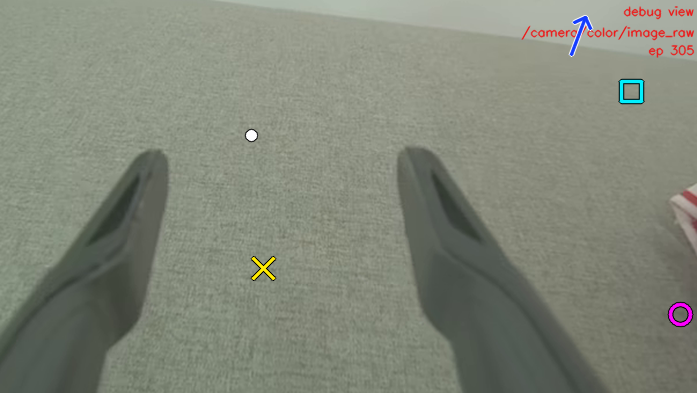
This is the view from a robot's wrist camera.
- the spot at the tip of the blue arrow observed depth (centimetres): 65.7
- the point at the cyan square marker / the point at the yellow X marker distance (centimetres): 30.8
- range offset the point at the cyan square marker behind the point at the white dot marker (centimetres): 12.1
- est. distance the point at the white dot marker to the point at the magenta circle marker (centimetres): 20.2
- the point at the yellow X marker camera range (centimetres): 22.2
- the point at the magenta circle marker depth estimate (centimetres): 24.5
